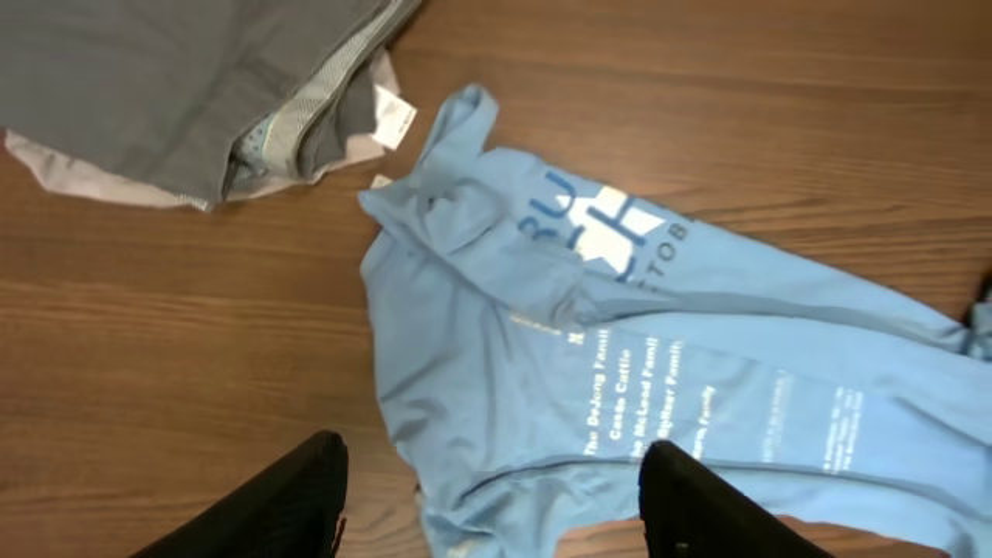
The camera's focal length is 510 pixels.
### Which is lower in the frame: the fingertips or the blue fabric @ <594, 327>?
The fingertips.

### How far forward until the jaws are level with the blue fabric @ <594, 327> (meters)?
0.284 meters.

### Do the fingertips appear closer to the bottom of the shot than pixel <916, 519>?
No.

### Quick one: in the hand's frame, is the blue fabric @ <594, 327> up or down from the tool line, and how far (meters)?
Down: 0.145 meters.

